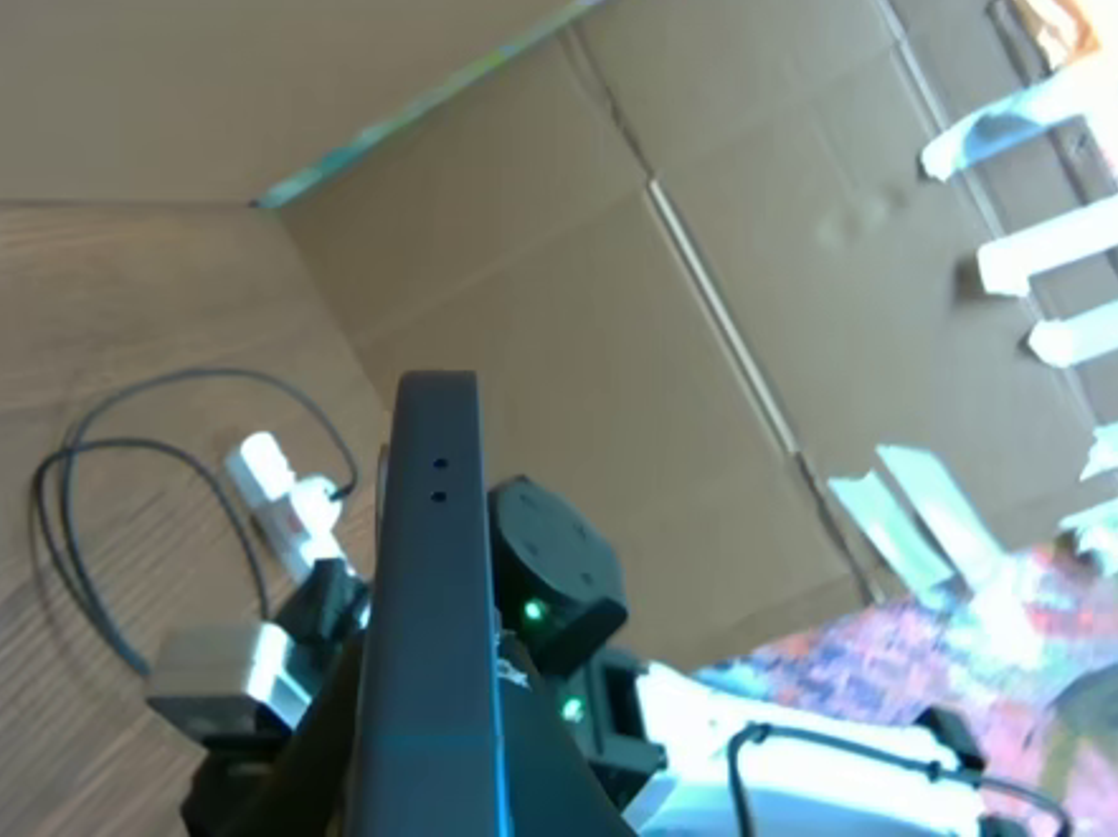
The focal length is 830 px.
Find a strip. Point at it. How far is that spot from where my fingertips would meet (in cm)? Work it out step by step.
Where the fingertips would meet: pixel (437, 673), depth ≈ 9.5 cm
Strip: pixel (946, 516), depth ≈ 97.5 cm
Ahead = object depth − fingertip depth = 97.5 − 9.5 = 88.0 cm
Right of the fingertips ≈ 59.8 cm
Down from the fingertips ≈ 12.7 cm
Distance = √(ahead² + right² + down²) = √(88.0² + 59.8² + 12.7²) = 107.2 cm
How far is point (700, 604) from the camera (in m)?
1.069
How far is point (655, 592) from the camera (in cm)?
107.9
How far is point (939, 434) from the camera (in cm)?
96.2
